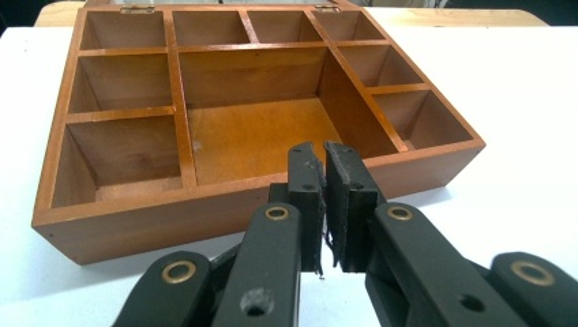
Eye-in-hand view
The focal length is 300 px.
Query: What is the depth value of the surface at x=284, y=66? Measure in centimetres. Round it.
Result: Around 25 cm.
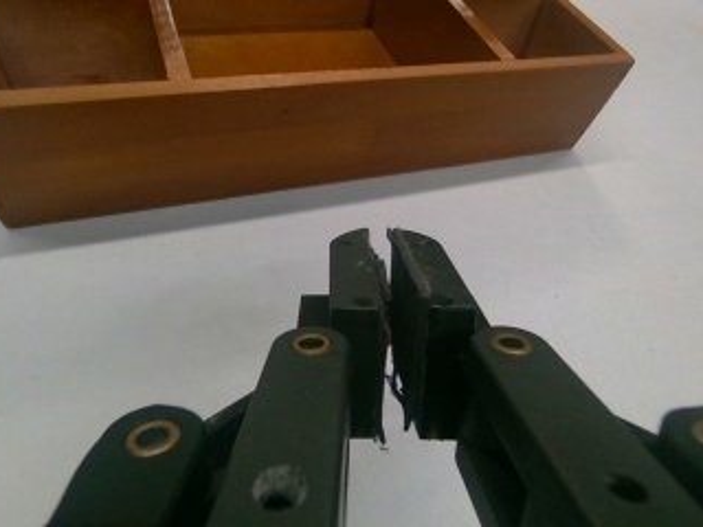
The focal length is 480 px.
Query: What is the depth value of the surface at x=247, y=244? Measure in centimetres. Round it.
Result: Around 18 cm.
